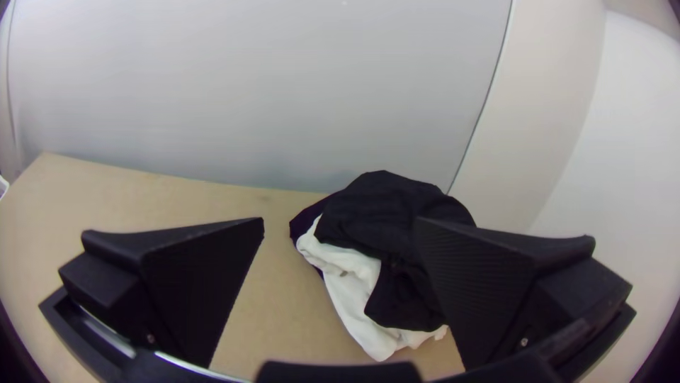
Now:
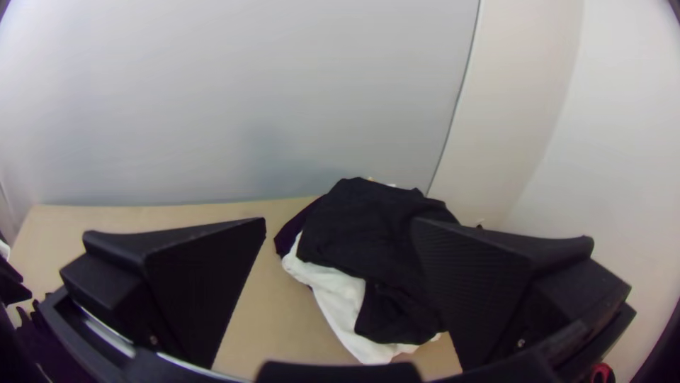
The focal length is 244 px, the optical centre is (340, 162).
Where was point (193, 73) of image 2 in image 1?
[237, 56]
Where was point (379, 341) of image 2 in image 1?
[387, 325]
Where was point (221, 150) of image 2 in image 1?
[249, 135]
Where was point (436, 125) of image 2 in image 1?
[453, 144]
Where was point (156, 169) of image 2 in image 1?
[181, 142]
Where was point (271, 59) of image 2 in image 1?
[312, 57]
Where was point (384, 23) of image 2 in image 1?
[417, 41]
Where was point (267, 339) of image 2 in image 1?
[268, 317]
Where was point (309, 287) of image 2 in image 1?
[320, 271]
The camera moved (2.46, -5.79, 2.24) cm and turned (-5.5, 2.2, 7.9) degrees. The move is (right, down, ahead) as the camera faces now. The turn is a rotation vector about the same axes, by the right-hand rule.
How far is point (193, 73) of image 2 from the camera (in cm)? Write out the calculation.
Match in image 1: (237, 56)
Lens distortion: too large to triangulate
Depth by eye ≈ 39.5 cm
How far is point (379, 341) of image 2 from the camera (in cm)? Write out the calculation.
Match in image 1: (387, 325)
Lens distortion: too large to triangulate
Depth by eye ≈ 23.5 cm
